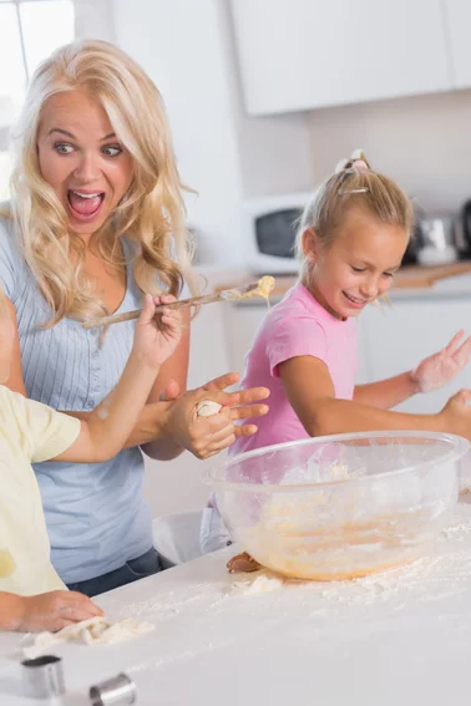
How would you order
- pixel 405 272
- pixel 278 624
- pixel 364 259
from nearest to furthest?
pixel 278 624, pixel 364 259, pixel 405 272

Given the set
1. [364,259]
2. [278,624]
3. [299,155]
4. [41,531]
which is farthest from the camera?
[299,155]

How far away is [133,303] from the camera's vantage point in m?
1.83

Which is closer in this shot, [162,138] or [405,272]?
[162,138]

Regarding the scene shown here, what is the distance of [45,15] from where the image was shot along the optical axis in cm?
404

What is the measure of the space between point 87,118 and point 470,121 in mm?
2421

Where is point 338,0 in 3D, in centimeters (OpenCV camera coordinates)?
(34, -117, 366)

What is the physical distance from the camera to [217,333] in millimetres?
3930

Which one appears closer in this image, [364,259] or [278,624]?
[278,624]

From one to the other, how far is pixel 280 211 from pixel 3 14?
122cm

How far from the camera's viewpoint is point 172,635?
1.19 metres

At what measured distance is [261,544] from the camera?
1.31 metres

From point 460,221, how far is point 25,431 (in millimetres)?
2610

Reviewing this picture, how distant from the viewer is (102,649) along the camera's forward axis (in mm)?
1178

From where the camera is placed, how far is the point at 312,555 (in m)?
1.28

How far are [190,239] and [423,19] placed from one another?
183 cm

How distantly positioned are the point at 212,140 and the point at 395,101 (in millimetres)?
679

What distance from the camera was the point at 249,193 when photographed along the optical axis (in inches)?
159

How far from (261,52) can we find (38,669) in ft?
10.4

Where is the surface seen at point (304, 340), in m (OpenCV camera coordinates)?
(0.11, -0.02, 1.83)

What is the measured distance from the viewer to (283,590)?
1.28 meters

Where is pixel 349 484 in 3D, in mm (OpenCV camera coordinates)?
(129, 149, 1249)

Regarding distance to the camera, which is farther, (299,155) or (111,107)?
(299,155)
